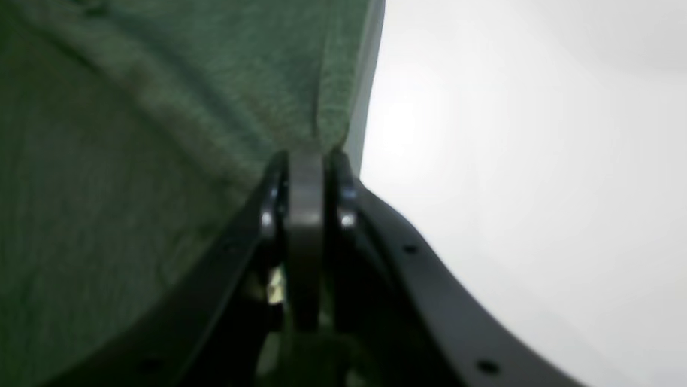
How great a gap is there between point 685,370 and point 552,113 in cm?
12.4

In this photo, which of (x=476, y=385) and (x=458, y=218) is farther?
(x=458, y=218)

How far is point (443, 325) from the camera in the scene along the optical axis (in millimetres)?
63

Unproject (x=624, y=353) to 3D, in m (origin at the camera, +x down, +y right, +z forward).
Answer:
(0.070, 0.122, 0.183)

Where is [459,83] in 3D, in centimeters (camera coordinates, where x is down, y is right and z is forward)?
(-4.9, 5.1, 19.1)

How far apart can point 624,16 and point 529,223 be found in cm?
9.4

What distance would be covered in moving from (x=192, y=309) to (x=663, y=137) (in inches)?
7.89

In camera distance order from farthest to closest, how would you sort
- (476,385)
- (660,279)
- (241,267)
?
1. (660,279)
2. (241,267)
3. (476,385)

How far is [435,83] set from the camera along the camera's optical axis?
0.191 metres

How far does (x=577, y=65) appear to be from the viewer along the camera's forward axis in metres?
0.186

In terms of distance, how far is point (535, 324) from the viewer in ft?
0.609

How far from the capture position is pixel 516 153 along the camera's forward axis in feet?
0.615

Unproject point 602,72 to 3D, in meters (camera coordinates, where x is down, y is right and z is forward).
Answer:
(-0.051, 0.109, 0.184)

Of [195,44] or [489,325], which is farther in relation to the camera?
[195,44]

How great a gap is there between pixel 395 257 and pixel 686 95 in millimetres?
175

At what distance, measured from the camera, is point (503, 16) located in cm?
18.9

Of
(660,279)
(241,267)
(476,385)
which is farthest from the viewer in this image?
(660,279)

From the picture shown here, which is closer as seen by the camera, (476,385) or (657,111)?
(476,385)

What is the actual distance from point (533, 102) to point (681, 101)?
0.058 meters

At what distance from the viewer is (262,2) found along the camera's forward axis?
189 millimetres

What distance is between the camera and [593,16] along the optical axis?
0.185 meters

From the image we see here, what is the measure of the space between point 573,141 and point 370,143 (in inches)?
3.42

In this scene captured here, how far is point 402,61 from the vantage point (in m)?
0.193
